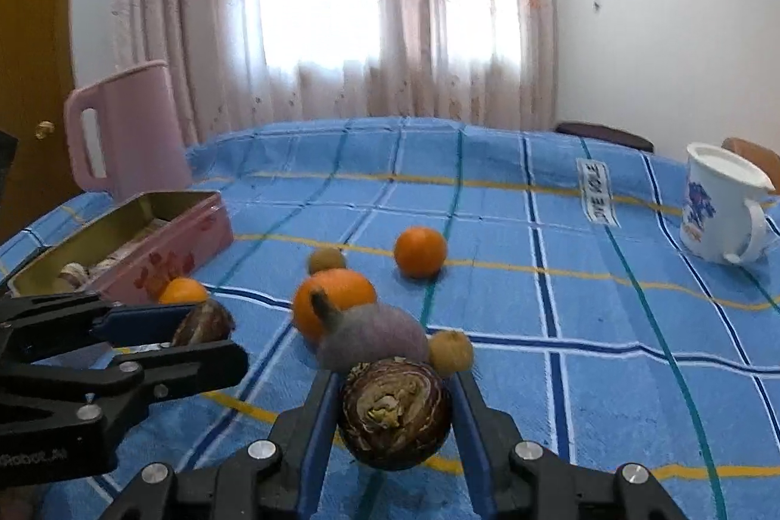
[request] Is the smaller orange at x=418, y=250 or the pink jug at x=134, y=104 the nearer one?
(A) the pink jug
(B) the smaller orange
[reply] (B)
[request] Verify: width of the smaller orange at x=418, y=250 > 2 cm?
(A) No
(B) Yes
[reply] (B)
